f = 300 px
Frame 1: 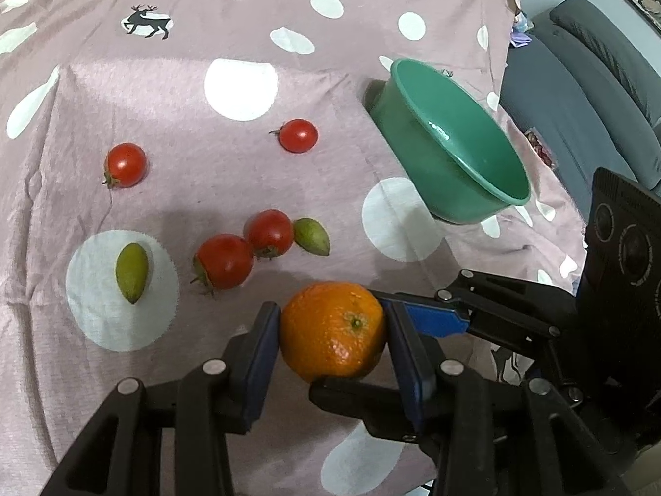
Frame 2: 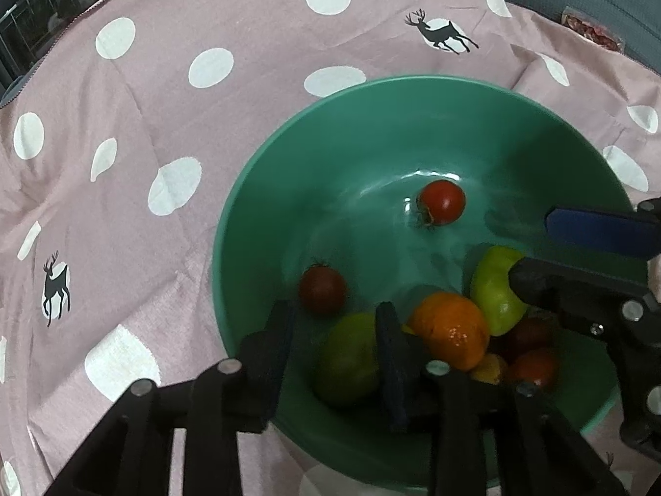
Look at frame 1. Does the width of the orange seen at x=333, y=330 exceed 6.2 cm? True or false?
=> False
